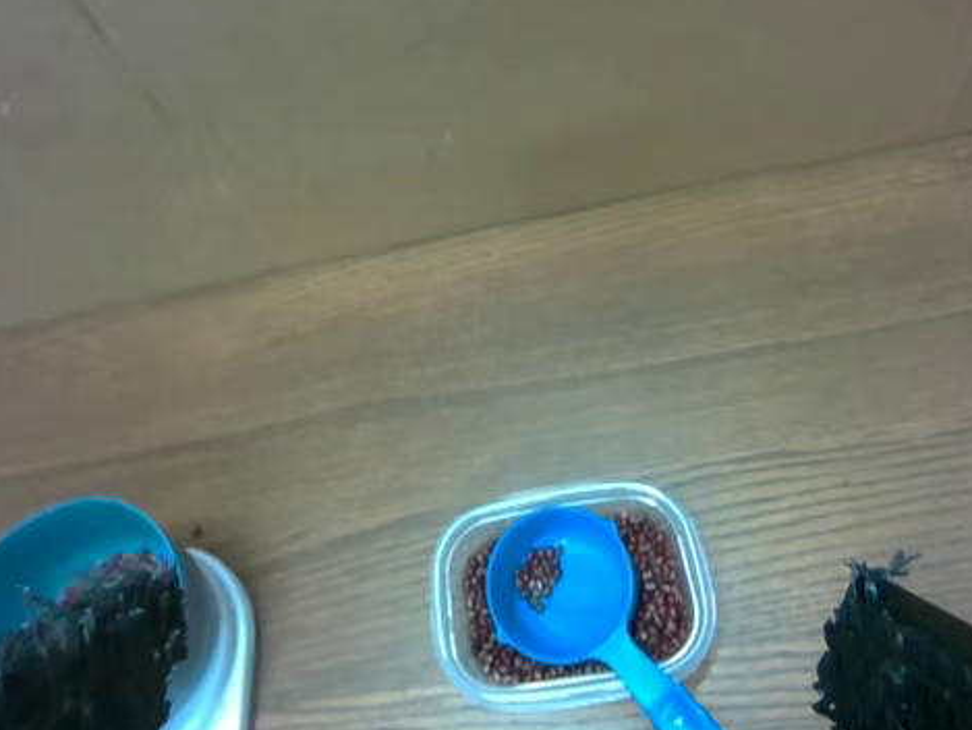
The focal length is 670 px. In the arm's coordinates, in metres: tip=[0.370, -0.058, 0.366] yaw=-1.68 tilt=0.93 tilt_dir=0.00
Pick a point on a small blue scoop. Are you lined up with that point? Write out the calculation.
Small blue scoop: at (577, 631)
Where the gripper would land if lowered straight down: (601, 692)
Offset right in the image ≈ -0.014 m
Offset up in the image ≈ 0.035 m
Image right, in the arm's axes = (cos(yaw), sin(yaw)) = (cos(-1.68), sin(-1.68)) = (-0.109, -0.994)
Image up, in the arm's axes = (-sin(yaw), cos(yaw)) = (0.994, -0.109)
Move = offset right · image right + offset up · image up = -0.014 · (-0.109, -0.994) + 0.035 · (0.994, -0.109) = (0.036, 0.010) m
Goal = tip + move = (0.370, -0.058) + (0.036, 0.010) = (0.406, -0.048) m
Distance to move = √(0.036² + 0.010²) = 0.037 m
Lined up (within 0.02 m)? 0.037 ≥ 0.02, so no
